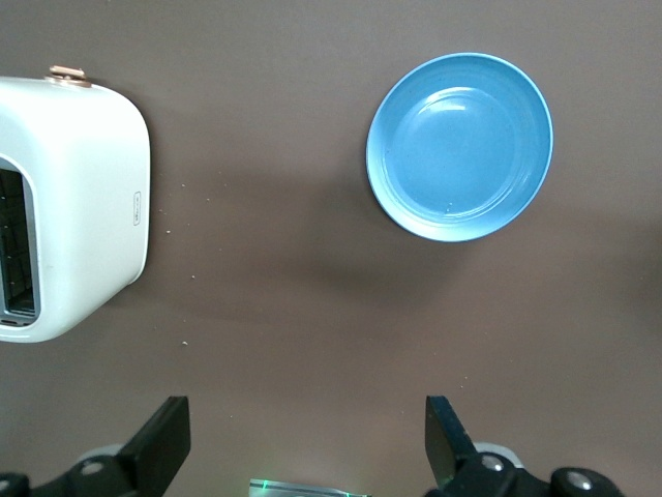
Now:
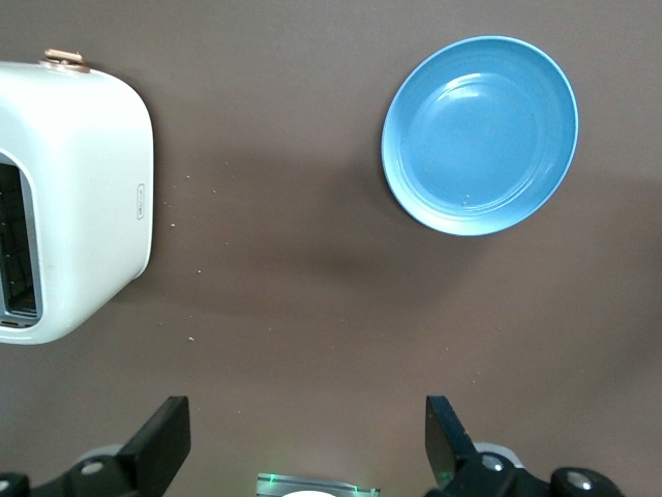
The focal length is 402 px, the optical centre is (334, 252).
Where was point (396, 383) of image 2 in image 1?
[386, 388]
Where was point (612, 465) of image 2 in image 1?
[602, 471]
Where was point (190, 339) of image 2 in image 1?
[184, 343]
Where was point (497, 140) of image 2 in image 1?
[477, 150]
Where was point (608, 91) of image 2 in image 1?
[581, 104]
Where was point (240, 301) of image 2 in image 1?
[233, 306]
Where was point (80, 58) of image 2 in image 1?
[82, 74]
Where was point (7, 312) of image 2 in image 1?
[7, 311]
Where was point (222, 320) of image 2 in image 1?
[216, 325]
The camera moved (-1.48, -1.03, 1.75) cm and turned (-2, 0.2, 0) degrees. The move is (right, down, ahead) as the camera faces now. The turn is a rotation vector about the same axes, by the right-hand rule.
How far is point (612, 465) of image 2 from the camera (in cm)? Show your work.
In image 1: (602, 471)
Lens distortion: small
Corrected for the turn = (602, 471) rotated by (2, -0.2, 0) degrees = (595, 453)
Parallax in x = 595 - 612 = -17 px
Pixels from centre = 595 - 334 = 261 px
Depth = (focal length · move right - pixels from centre · move ahead) / parallax = (402 · (-1.48) - 261 · 1.75) / (-17) = (-594.96 - 456.75) / (-17) = -1051.71 / (-17) = 61.9 cm
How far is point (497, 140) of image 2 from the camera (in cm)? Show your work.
In image 1: (477, 150)
Lens distortion: small
Corrected for the turn = (477, 150) rotated by (2, -0.2, 0) degrees = (477, 135)
Parallax in x = 477 - 497 = -20 px
Pixels from centre = 477 - 334 = 143 px
Depth = (focal length · move right - pixels from centre · move ahead) / parallax = (402 · (-1.48) - 143 · 1.75) / (-20) = (-594.96 - 250.25) / (-20) = -845.21 / (-20) = 42.3 cm
